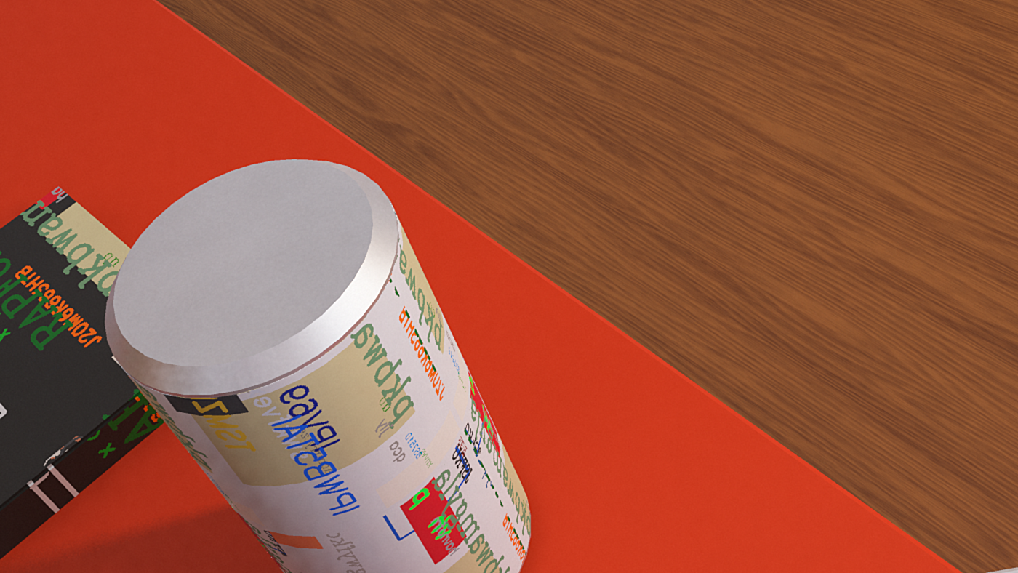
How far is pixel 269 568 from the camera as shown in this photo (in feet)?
1.18

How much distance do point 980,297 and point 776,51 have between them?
0.41 meters

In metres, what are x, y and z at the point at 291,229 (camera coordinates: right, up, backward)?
(-0.046, 0.012, -0.266)

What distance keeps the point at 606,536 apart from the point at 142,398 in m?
0.16

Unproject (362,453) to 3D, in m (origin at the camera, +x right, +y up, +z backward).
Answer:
(-0.031, -0.035, -0.268)

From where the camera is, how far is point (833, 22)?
140.0 centimetres

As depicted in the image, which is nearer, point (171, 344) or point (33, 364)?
point (171, 344)

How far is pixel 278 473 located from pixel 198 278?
0.145ft

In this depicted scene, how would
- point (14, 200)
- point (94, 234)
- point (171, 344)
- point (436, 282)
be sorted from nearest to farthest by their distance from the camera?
point (171, 344) → point (436, 282) → point (94, 234) → point (14, 200)

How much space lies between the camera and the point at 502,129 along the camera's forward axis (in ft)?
4.68

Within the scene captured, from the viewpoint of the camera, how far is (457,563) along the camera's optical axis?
308 mm

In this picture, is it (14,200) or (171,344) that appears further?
(14,200)

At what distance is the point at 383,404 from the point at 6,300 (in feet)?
0.78

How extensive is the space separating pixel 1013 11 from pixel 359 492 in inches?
49.14

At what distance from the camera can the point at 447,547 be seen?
0.993 feet

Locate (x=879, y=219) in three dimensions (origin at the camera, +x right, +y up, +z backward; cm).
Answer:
(35.1, 6.3, -119.5)

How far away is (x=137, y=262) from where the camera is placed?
272 millimetres

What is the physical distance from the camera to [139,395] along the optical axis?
0.40 metres

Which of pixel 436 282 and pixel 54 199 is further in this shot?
pixel 54 199

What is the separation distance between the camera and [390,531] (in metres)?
0.29

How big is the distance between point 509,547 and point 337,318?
105 mm

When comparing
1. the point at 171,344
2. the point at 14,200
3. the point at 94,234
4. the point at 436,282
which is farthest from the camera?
the point at 14,200

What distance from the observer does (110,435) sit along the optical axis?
397 millimetres
